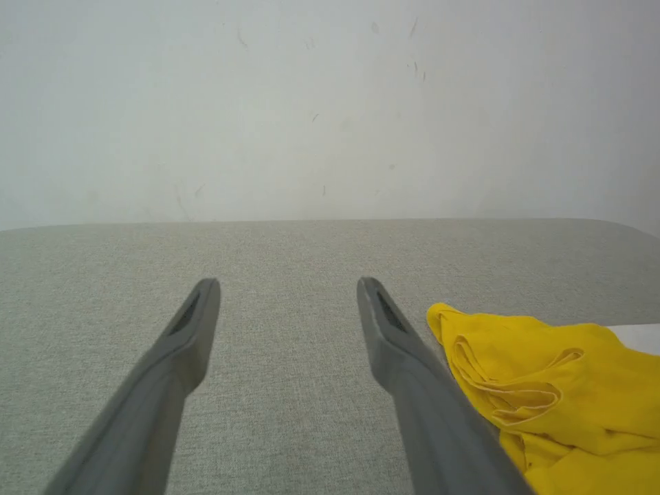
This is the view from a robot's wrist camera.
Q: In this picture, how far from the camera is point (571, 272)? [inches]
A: Roughly 15.7 in from the viewpoint.
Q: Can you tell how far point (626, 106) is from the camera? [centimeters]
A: That's 69.6 cm.
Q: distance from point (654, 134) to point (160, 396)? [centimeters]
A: Roughly 103.2 cm.
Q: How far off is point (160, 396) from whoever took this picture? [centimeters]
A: Looks like 6.2 cm.
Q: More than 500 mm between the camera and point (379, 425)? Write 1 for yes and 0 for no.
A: 0
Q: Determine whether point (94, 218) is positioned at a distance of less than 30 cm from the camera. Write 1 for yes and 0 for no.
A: 0
